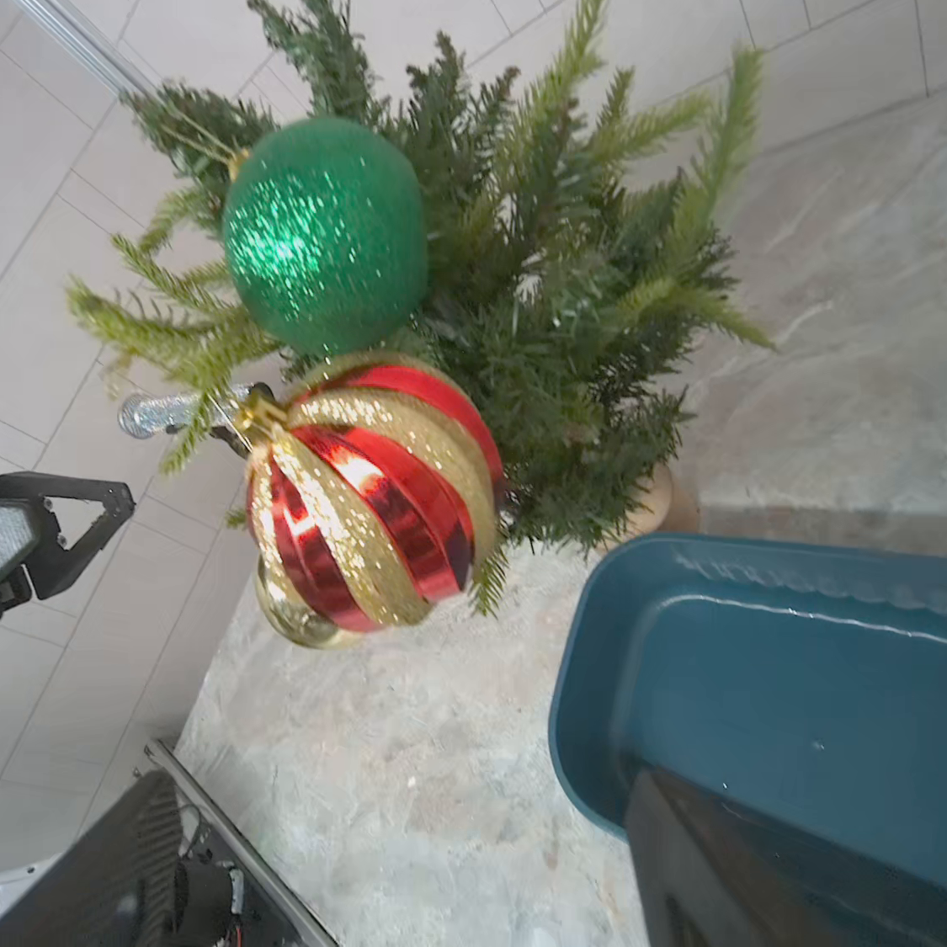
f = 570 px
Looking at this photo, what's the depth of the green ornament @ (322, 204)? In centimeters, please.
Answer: Depth: 13.6 centimeters.
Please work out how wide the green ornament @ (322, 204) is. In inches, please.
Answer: I'd say 2.0 inches.
